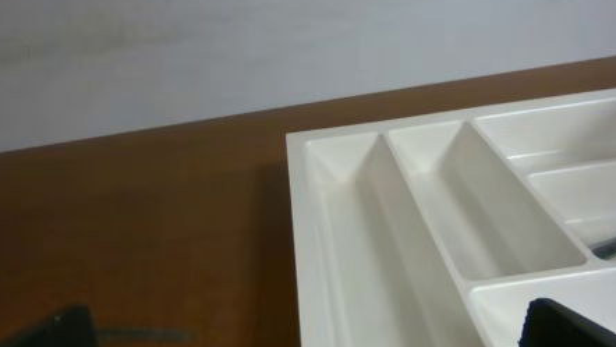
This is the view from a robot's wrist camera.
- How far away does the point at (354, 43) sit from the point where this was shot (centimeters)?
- I'd say 58.4 centimeters.
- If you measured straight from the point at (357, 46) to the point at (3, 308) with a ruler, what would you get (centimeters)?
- Close to 46.7 centimeters.
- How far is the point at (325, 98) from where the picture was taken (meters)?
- The point at (325, 98) sits about 0.616 meters away.
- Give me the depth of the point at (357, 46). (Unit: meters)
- 0.587 meters from the camera.
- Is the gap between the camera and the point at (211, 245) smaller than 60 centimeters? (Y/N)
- Y
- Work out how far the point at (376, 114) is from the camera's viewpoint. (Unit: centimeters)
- Its depth is about 55.6 centimeters.
